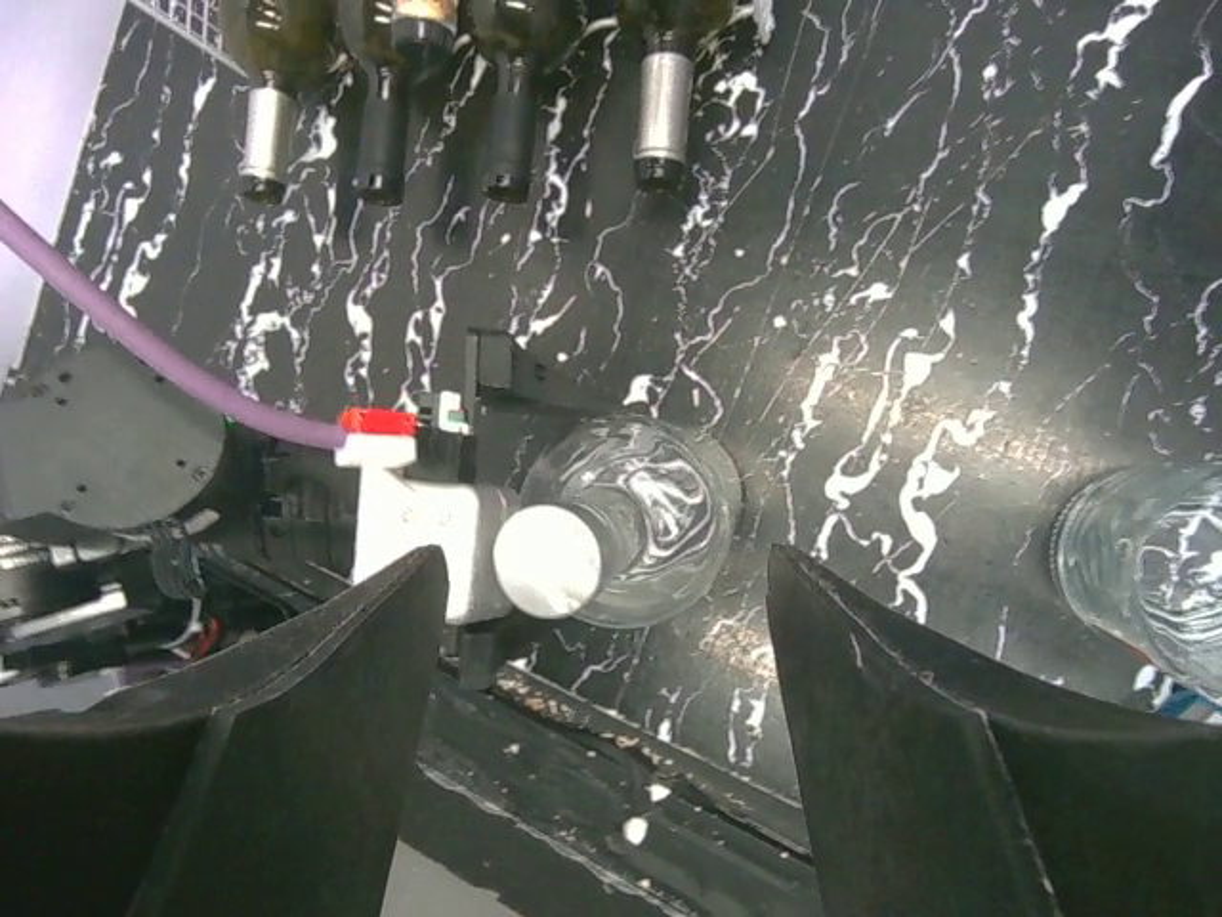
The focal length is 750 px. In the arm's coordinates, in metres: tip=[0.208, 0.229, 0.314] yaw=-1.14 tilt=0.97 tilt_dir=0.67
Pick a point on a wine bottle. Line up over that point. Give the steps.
Wine bottle: pixel (524, 37)
Spot straight below the gripper: (780, 535)
Gap right in the image ≈ -0.131 m
Gap up in the image ≈ 0.282 m
Image right, in the arm's axes = (cos(yaw), sin(yaw)) = (cos(-1.14), sin(-1.14)) = (0.418, -0.909)
Image up, in the arm's axes = (-sin(yaw), cos(yaw)) = (0.909, 0.418)
Move = gap right × image right + gap up × image up = -0.131 × (0.418, -0.909) + 0.282 × (0.909, 0.418) = (0.202, 0.237) m
Goal = tip + move = (0.208, 0.229) + (0.202, 0.237) = (0.410, 0.466) m
Distance to move = √(0.202² + 0.237²) = 0.311 m
Lined up already (within 0.02 m)? 0.311 ≥ 0.02, so no
